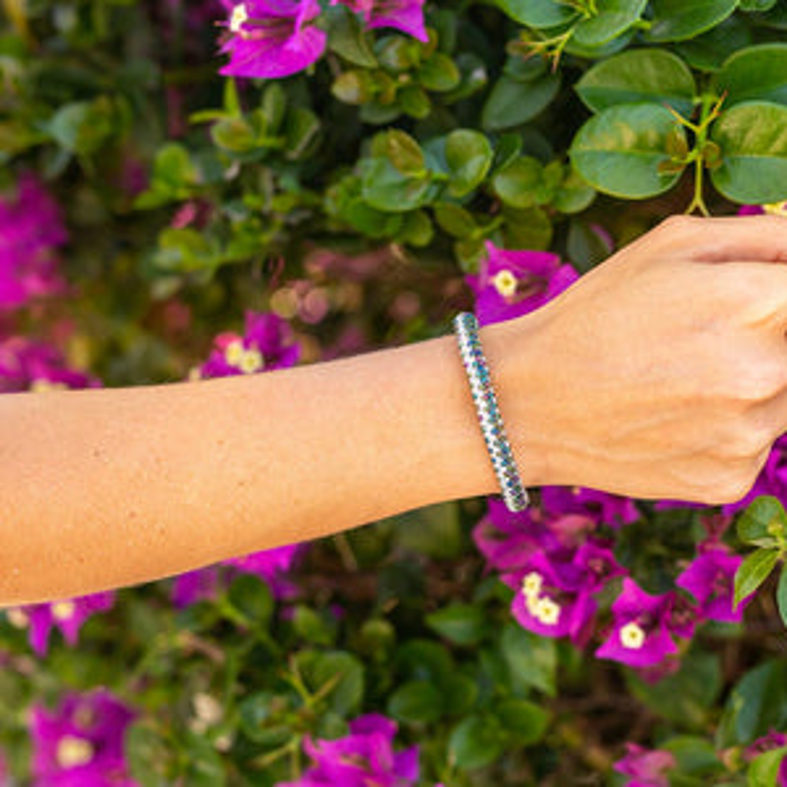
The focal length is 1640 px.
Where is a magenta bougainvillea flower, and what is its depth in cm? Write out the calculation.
Pixel: (518, 282)
Opposite edges: (476, 295), (575, 268)
Size in the image = sqrt((575 - 476)^2 + (295 - 268)^2) = 103 px
True size ≈ 3.4 cm
Depth = focal length * true size / size in the image = 1640 * 3.4 / 103 = 54.1 cm
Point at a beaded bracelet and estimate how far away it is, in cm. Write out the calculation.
Pixel: (489, 413)
Opposite edges: (463, 313), (518, 510)
Size in the image = sqrt((518 - 463)^2 + (510 - 313)^2) = 205 px
True size ≈ 6.0 cm
Depth = focal length * true size / size in the image = 1640 * 6.0 / 205 = 48.0 cm
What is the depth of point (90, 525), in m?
0.47
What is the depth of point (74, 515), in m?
0.46
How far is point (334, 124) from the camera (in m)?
0.60
